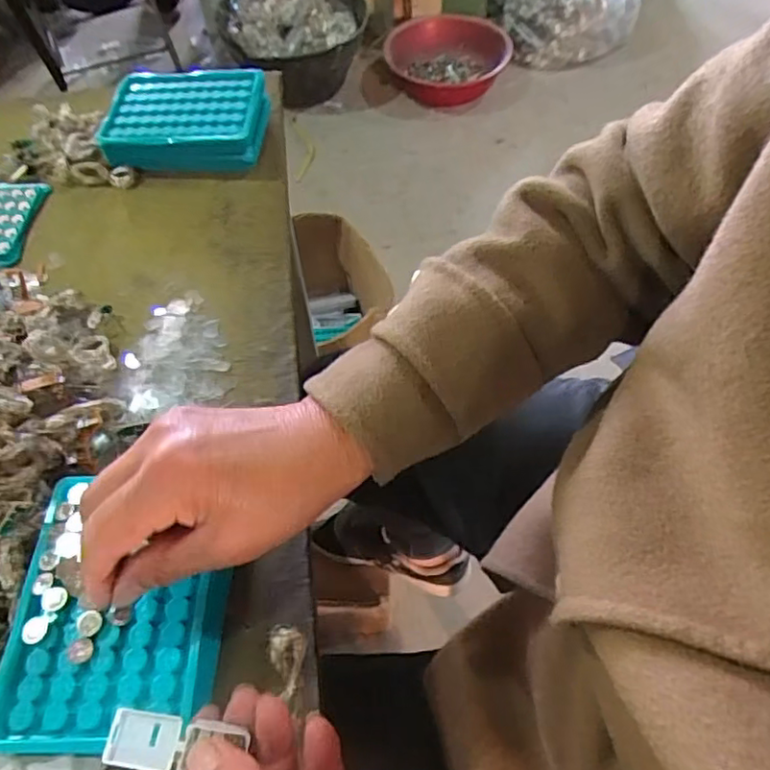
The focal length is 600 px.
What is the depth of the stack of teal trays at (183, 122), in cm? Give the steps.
Endpoints: (100, 124), (269, 120)
Real size ≈ 15.0 cm
Size in the image = sqrt((269 - 100)^2 + (124 - 120)^2) = 169 px
Distance = focal length * real size / size in the image = 600 * 15.0 / 169 = 53.3 cm
